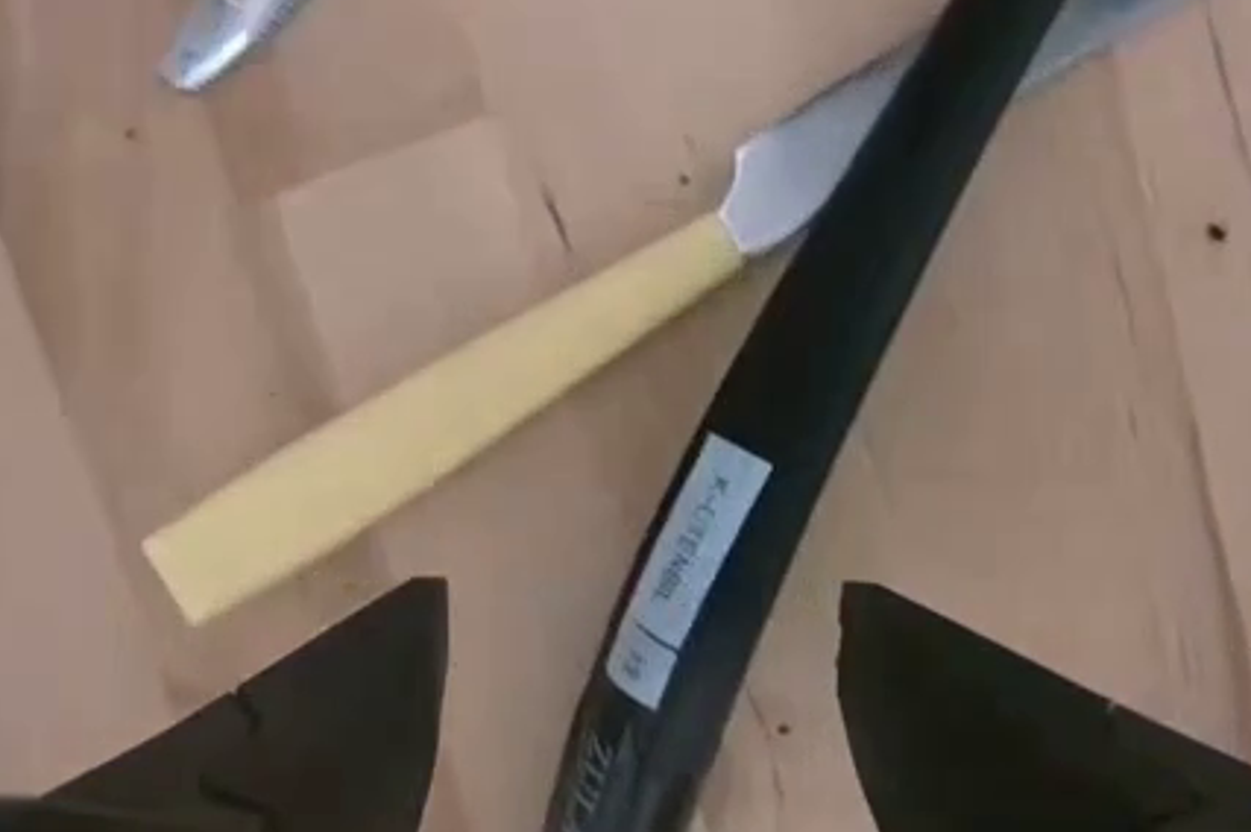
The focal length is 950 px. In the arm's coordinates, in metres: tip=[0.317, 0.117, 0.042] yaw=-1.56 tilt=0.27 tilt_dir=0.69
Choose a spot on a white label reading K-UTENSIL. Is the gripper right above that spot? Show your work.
White label reading K-UTENSIL: at (728, 478)
Where the gripper would land: (671, 558)
Gap right in the image: about 0.007 m
Gap up in the image: about 0.012 m
Image right, in the arm's axes = (cos(yaw), sin(yaw)) = (cos(-1.56), sin(-1.56)) = (0.011, -1.000)
Image up, in the arm's axes = (-sin(yaw), cos(yaw)) = (1.000, 0.011)
Move = gap right * image right + gap up * image up = 0.007 * (0.011, -1.000) + 0.012 * (1.000, 0.011) = (0.012, -0.007) m
Target = tip + move = (0.317, 0.117) + (0.012, -0.007) = (0.329, 0.110) m
Distance to move = sqrt(0.012^2 + (-0.007)^2) = 0.014 m
Lined up (within 0.02 m)? 0.014 < 0.02, so yes
